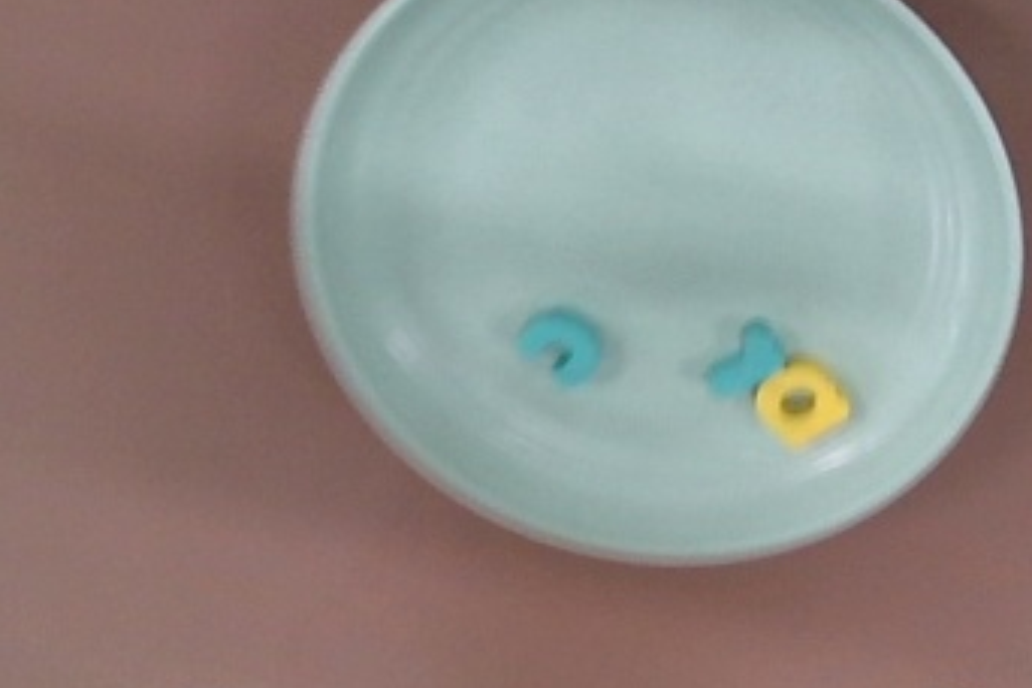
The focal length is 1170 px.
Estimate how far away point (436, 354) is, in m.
0.36
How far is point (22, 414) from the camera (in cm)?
40.5
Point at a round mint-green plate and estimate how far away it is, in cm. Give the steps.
Pixel: (653, 55)
Endpoints: (294, 235), (1021, 235)
Apparent size = 1021 - 294 = 727 px
Physical size ~ 19.8 cm
Depth = focal length * physical size / apparent size = 1170 * 19.8 / 727 = 31.9 cm
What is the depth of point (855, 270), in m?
0.34
